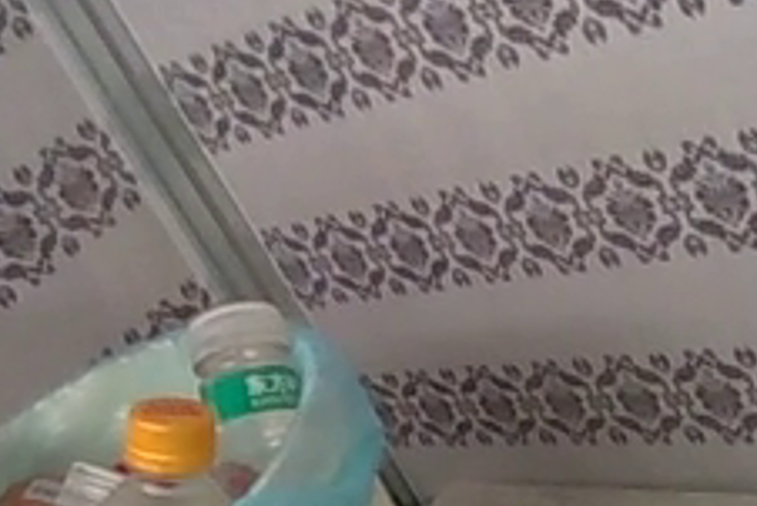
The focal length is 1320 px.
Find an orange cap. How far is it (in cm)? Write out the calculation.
Pixel: (165, 430)
Edges: (128, 437), (212, 437)
Size in pixels = 212 − 128 = 84 px
True size ≈ 2.7 cm
Depth = focal length × true size ÷ size in pixels = 1320 × 2.7 ÷ 84 = 42.4 cm
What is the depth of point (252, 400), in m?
0.519
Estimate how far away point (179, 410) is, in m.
0.441
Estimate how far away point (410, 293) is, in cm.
90.0
